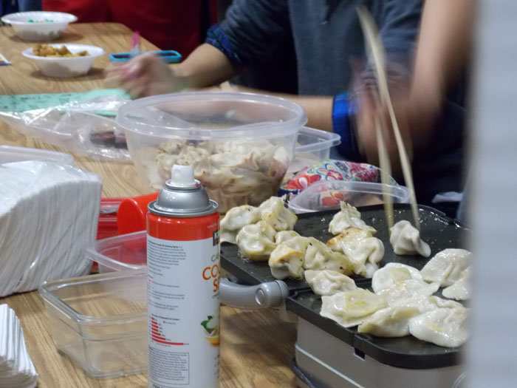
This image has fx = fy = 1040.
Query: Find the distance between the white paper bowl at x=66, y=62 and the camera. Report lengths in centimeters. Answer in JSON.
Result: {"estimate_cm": 209}
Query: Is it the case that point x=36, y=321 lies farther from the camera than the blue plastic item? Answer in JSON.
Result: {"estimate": false}
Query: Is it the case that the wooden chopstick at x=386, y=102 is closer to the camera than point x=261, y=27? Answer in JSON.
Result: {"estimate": true}
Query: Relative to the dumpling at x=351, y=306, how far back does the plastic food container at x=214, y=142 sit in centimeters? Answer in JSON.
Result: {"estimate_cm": 38}
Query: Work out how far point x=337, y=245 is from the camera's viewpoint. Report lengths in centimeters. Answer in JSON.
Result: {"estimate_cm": 115}
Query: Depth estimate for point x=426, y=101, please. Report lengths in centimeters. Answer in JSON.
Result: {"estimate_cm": 140}
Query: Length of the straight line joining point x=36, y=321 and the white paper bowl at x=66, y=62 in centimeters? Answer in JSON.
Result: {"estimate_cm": 105}
